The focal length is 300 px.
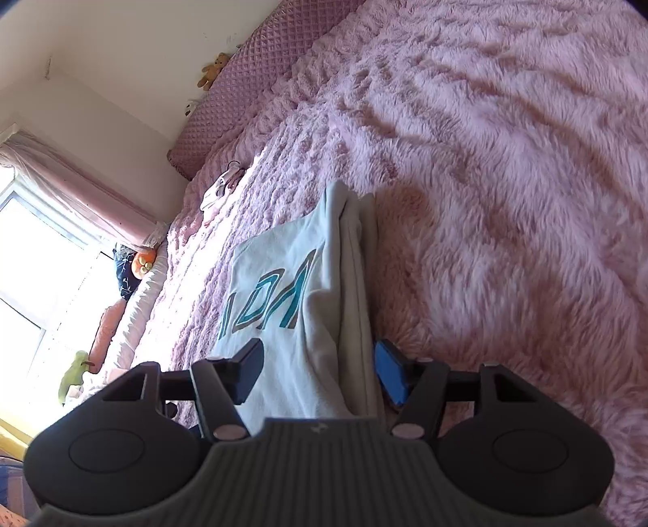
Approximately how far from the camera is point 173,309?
93.9 centimetres

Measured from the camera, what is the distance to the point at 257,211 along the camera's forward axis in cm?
67.6

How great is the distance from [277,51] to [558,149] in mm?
1868

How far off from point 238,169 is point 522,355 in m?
1.516

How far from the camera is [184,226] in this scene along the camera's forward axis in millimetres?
1573

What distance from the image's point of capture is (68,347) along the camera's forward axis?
160.1 cm

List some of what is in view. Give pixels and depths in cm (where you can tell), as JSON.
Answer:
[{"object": "window", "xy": [37, 260]}, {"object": "folded shirt", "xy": [284, 324]}, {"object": "fluffy bed cover", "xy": [506, 170], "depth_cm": 16.6}]

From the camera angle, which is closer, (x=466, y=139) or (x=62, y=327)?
(x=466, y=139)

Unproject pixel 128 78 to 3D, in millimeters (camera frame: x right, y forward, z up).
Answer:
(-1578, 1737, 1592)

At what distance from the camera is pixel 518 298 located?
12.5cm

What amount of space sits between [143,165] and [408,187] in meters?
2.304

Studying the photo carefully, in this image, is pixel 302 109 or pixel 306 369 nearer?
pixel 306 369

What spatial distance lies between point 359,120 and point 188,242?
4.326 feet

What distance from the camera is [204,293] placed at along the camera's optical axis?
0.677 metres

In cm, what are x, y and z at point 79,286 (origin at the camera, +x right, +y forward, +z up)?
(-194.1, 188.7, -12.0)

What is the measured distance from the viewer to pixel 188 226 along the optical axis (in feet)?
5.084

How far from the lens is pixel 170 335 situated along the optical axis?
2.500 ft

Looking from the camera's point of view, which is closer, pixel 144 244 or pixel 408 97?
pixel 408 97
